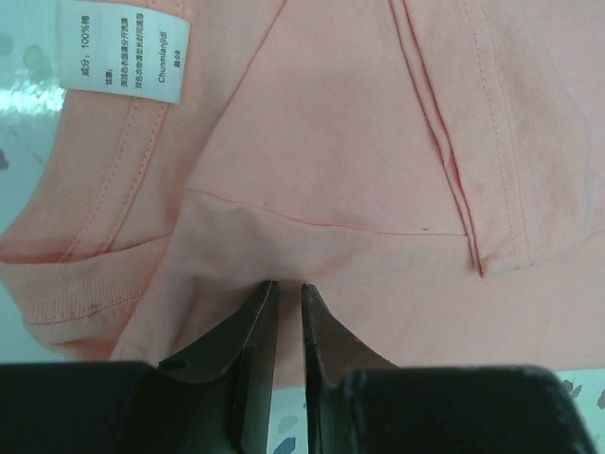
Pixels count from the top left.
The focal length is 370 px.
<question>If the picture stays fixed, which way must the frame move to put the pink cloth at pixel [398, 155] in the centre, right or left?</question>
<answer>right</answer>
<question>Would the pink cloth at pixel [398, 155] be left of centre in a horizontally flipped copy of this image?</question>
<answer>yes</answer>
